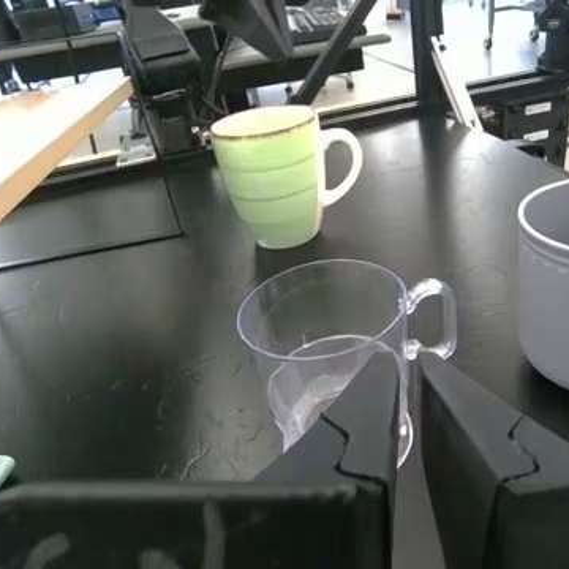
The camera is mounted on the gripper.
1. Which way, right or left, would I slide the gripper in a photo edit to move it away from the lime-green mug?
Right
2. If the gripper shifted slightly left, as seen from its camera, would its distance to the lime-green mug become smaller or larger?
Smaller
